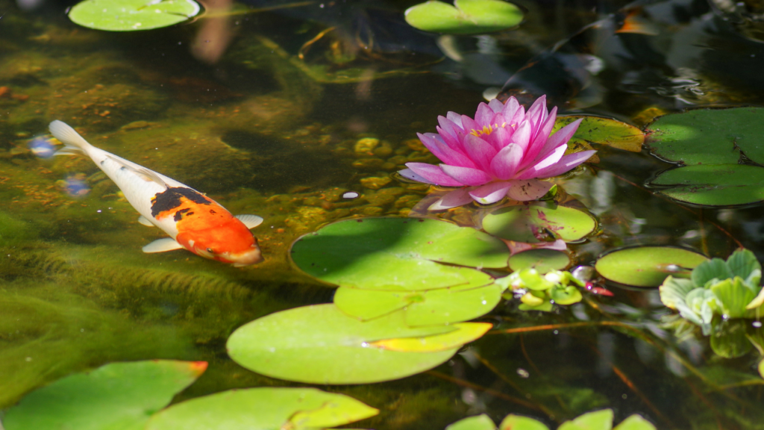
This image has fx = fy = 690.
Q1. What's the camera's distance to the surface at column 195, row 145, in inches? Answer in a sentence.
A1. The z-distance from the camera to the surface at column 195, row 145 is 26.4 inches.

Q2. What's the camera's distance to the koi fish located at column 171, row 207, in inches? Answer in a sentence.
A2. The z-distance from the camera to the koi fish located at column 171, row 207 is 20.9 inches.

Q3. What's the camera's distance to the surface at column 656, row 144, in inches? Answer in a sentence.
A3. The z-distance from the camera to the surface at column 656, row 144 is 23.9 inches.

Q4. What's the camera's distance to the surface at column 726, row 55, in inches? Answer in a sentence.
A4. The z-distance from the camera to the surface at column 726, row 55 is 29.8 inches.

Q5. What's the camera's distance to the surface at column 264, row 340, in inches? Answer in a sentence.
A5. The z-distance from the camera to the surface at column 264, row 340 is 17.4 inches.

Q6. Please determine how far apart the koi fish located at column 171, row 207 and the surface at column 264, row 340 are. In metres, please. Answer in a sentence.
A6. As the crow flies, the koi fish located at column 171, row 207 to the surface at column 264, row 340 is 0.152 metres.

